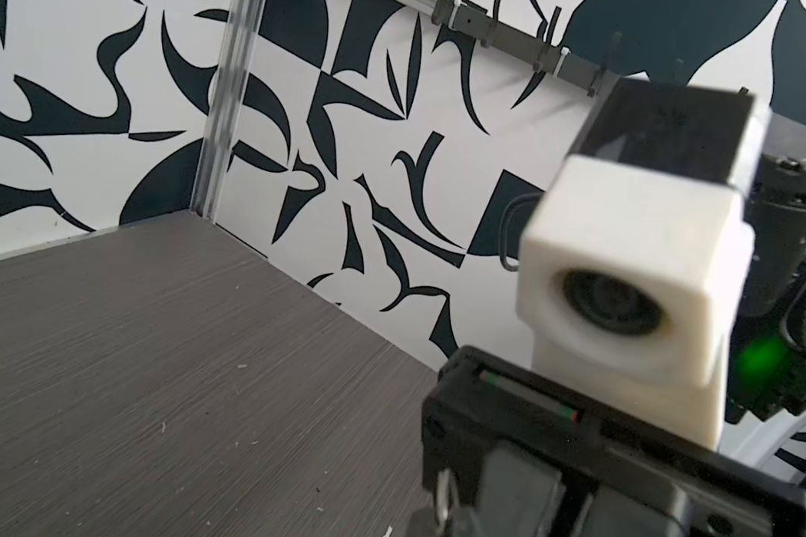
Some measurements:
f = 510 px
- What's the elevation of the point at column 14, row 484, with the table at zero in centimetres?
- 0.0 centimeters
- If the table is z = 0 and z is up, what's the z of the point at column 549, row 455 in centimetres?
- 35.9 centimeters
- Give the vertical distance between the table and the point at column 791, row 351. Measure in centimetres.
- 37.7 centimeters
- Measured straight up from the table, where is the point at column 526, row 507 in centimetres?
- 35.2 centimeters
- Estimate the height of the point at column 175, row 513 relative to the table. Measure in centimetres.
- 0.0 centimeters
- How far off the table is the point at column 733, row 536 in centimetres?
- 36.3 centimeters
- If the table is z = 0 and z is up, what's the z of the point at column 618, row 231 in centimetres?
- 42.0 centimeters
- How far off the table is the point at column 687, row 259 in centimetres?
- 42.1 centimeters
